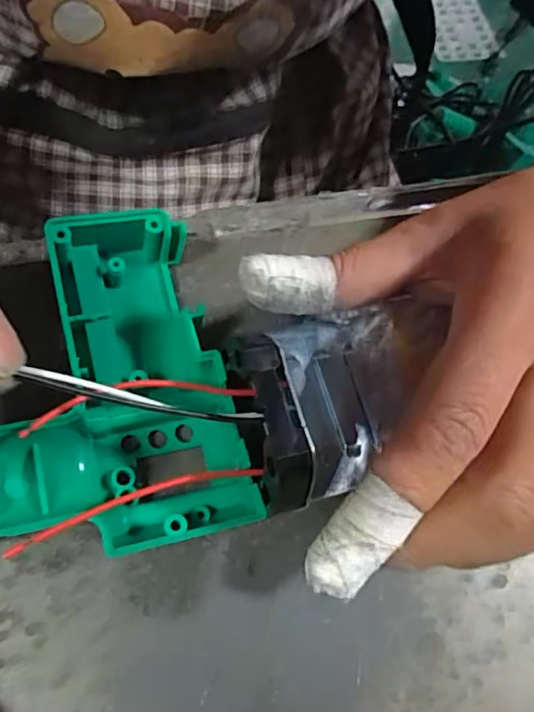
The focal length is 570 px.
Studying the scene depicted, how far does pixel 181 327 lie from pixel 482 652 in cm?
15.3

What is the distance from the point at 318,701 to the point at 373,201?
0.645 ft

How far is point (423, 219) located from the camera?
0.195m

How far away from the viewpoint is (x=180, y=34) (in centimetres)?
20.5

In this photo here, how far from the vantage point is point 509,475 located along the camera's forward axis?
14.6 cm

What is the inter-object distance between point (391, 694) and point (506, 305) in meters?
0.126

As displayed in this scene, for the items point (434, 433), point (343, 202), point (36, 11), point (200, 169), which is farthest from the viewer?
point (200, 169)

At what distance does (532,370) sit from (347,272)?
0.199 feet

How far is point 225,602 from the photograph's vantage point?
0.599 ft

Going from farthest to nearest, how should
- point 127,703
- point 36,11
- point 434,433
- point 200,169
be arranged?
point 200,169 > point 36,11 > point 127,703 > point 434,433

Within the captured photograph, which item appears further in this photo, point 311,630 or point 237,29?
point 237,29

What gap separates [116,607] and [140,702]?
0.029 metres

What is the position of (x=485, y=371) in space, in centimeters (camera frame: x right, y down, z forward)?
(5.3, 0.5, 14.8)

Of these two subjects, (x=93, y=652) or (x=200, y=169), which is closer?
(x=93, y=652)

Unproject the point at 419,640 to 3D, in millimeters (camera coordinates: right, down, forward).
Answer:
(49, 96, 188)

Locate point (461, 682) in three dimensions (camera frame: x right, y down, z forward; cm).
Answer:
(6.2, 10.8, 18.5)

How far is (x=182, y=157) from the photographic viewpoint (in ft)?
1.018

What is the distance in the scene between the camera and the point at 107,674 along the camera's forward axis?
0.549 ft

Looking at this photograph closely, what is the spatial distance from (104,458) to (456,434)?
0.370 ft

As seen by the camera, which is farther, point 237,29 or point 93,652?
point 237,29

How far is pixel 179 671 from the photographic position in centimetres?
17.2

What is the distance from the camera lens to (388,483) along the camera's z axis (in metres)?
0.141

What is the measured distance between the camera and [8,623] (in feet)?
0.552
